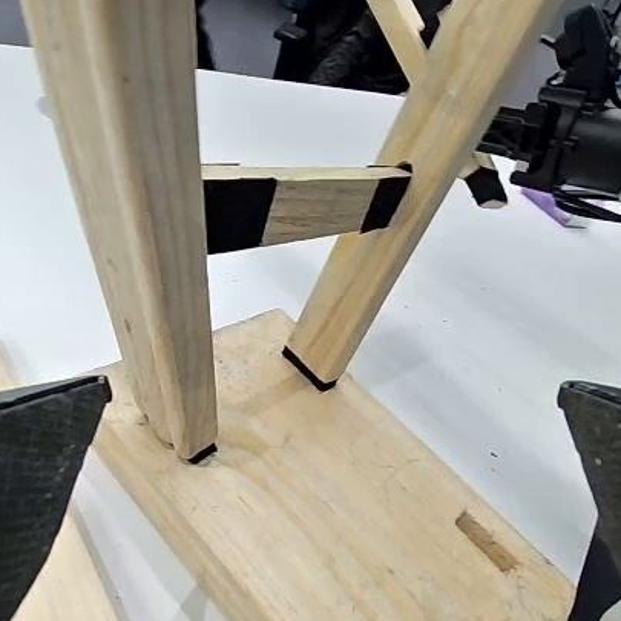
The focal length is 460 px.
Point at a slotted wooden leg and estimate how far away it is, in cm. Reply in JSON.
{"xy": [496, 16], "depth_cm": 17.7}
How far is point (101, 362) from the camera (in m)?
0.251
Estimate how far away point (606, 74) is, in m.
0.277
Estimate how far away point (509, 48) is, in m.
0.178
